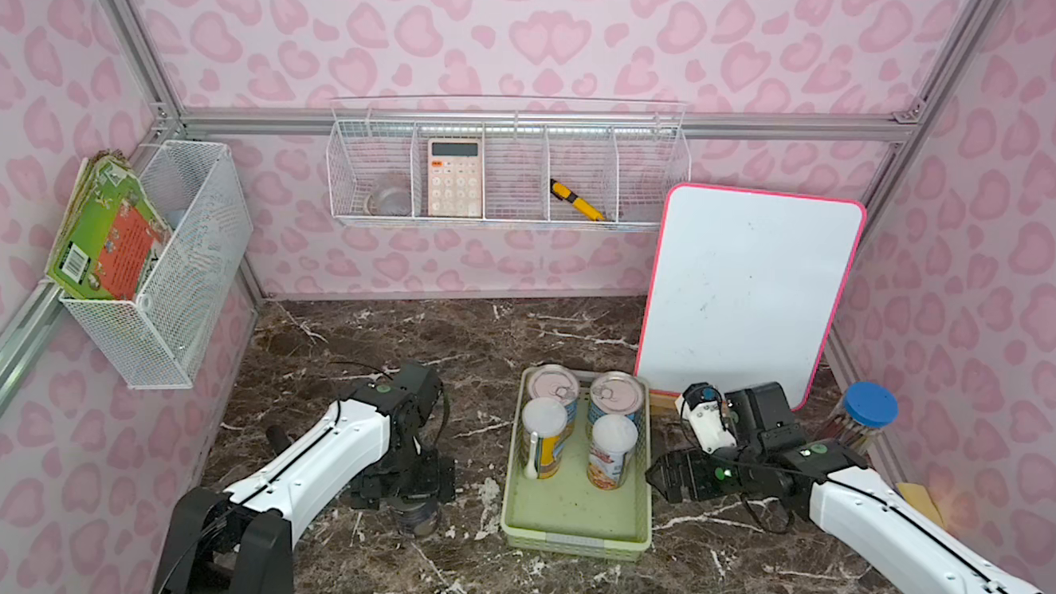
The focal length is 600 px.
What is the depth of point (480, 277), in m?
1.248
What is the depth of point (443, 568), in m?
0.879
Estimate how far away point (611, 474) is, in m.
0.911
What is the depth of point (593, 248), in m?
1.185
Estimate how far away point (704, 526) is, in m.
0.918
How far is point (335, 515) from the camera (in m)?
0.933
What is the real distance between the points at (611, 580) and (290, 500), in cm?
54.5
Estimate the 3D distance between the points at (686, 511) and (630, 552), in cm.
13.7
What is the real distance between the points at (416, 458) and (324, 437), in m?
0.202
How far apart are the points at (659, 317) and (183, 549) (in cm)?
71.7
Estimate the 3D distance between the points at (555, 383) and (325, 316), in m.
0.528
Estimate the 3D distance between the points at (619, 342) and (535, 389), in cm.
28.1
